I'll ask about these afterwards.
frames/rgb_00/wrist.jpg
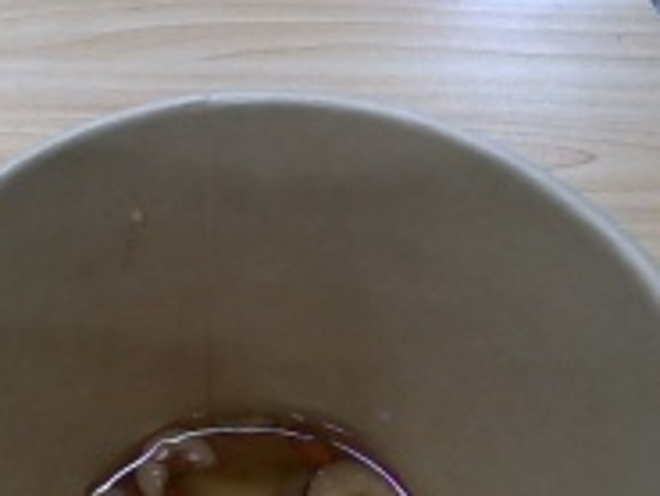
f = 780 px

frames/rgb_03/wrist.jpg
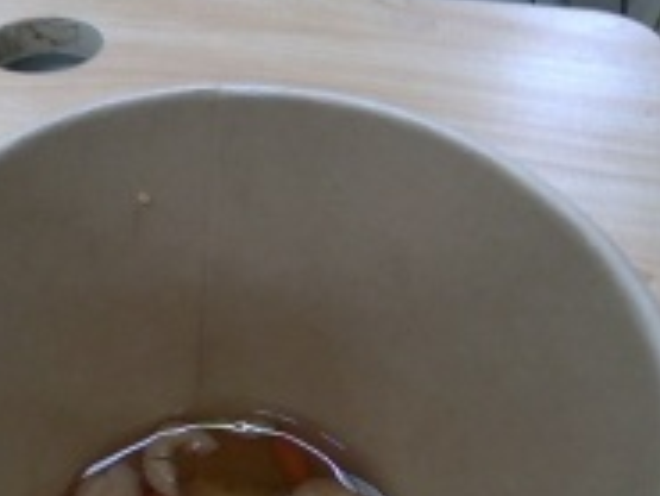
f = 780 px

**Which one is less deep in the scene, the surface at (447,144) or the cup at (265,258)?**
the surface at (447,144)

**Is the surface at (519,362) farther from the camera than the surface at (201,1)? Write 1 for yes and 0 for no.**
0

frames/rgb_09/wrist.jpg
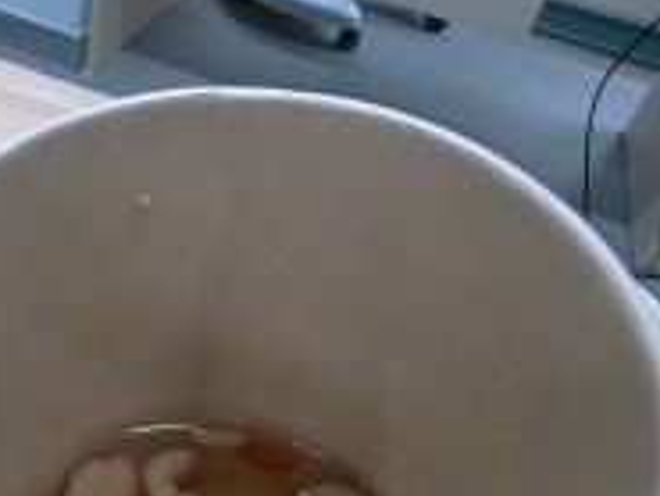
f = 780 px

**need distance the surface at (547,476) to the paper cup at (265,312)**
5.0 cm

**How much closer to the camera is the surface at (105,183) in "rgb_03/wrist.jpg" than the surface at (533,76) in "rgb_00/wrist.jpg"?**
15.7 cm

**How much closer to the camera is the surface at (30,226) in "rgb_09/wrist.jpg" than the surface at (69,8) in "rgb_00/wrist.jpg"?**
17.9 cm

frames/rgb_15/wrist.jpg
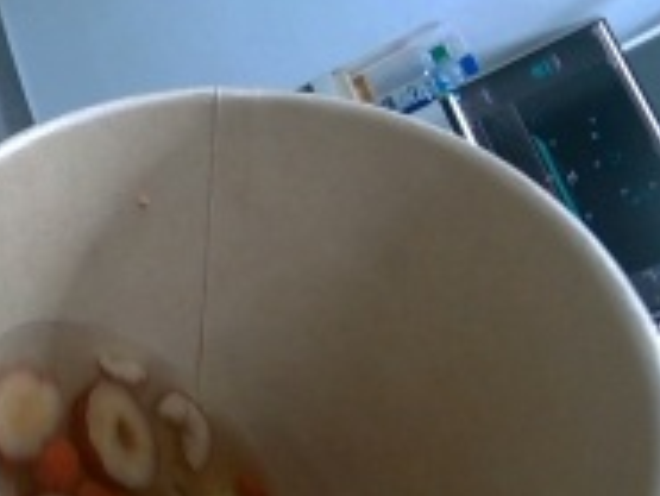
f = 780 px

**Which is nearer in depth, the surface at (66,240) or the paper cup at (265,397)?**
the surface at (66,240)

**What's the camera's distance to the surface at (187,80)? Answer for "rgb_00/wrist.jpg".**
24.0 cm

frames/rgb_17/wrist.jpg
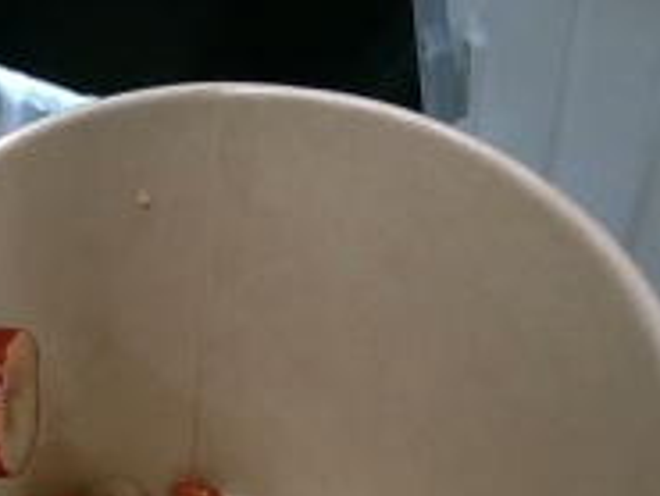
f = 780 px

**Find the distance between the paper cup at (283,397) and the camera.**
13.5 cm

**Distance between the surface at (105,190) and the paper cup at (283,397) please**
5.4 cm

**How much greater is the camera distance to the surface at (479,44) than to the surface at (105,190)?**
10.6 cm

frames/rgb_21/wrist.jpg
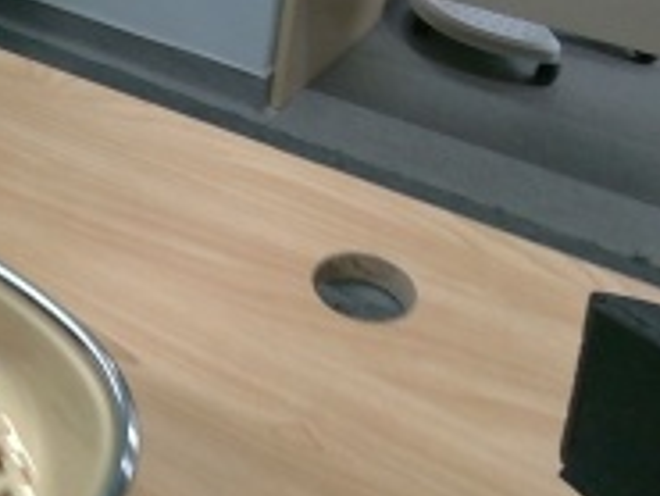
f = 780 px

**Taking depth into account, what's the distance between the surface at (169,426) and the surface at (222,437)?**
2.2 cm

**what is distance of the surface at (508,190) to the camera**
162.4 cm

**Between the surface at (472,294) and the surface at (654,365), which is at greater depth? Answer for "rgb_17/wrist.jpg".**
the surface at (472,294)

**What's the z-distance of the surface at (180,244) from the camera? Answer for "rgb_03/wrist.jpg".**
11.3 cm

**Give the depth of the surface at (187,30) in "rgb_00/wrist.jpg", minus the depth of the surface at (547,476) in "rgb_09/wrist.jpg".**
17.3 cm

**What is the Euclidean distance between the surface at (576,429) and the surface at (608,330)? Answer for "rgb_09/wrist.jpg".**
1.1 cm

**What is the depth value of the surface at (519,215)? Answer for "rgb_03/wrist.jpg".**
9.3 cm

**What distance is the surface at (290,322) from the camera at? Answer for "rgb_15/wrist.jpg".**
12.0 cm

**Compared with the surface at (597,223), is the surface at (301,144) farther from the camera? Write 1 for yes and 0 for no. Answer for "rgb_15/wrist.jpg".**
0

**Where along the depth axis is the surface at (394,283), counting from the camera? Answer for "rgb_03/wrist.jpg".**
10.9 cm

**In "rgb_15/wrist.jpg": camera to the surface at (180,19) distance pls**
158.1 cm

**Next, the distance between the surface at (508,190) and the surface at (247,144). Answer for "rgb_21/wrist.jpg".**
121.8 cm

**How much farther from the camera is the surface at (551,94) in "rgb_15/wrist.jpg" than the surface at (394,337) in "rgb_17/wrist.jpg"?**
166.5 cm

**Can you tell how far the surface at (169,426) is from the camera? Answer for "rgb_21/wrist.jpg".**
29.9 cm

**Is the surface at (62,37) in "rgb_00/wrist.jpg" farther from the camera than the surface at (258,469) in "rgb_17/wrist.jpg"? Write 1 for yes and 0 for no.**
1

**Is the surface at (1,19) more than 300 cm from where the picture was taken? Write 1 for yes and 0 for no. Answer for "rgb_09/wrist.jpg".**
0

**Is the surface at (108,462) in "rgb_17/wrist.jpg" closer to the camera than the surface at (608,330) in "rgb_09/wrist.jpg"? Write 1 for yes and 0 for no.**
0

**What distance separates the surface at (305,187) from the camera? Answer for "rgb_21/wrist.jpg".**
44.5 cm

